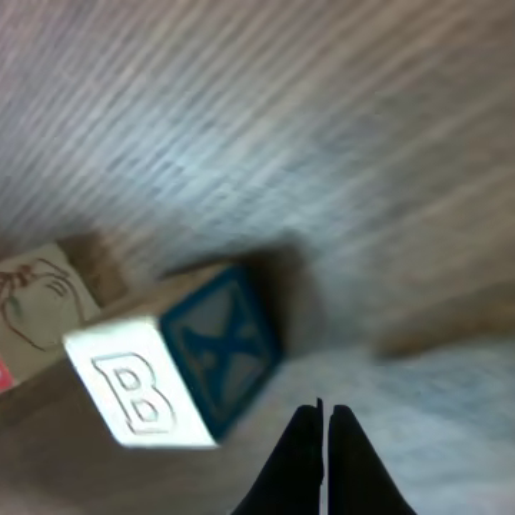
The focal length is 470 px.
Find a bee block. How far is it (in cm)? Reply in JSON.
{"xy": [175, 362], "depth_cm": 8.6}
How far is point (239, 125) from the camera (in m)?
0.10
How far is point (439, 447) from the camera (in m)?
0.11
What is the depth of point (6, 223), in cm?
14.1
